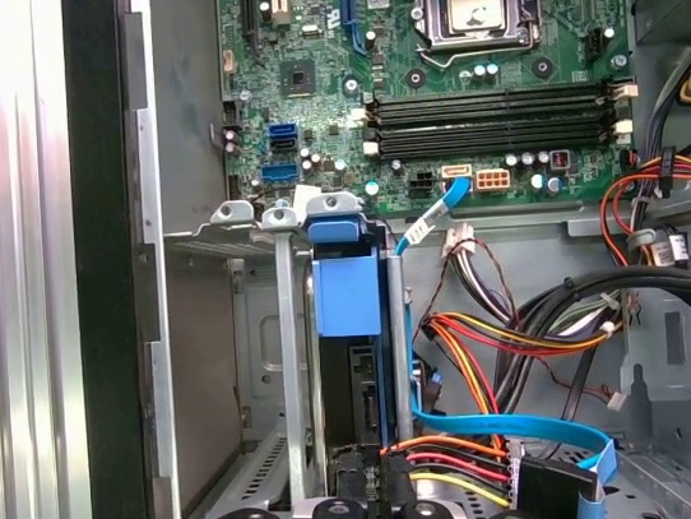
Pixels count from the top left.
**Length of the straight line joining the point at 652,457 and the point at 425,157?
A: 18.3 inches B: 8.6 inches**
B

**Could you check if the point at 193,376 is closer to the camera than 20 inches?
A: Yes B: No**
A

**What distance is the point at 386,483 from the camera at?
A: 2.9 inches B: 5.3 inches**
B

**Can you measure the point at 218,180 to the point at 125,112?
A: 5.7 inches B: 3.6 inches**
A

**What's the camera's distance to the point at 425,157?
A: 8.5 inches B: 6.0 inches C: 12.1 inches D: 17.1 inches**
C

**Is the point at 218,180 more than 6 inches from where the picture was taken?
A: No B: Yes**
B

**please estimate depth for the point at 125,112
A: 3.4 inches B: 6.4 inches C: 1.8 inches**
B

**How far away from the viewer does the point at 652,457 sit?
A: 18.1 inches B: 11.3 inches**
B

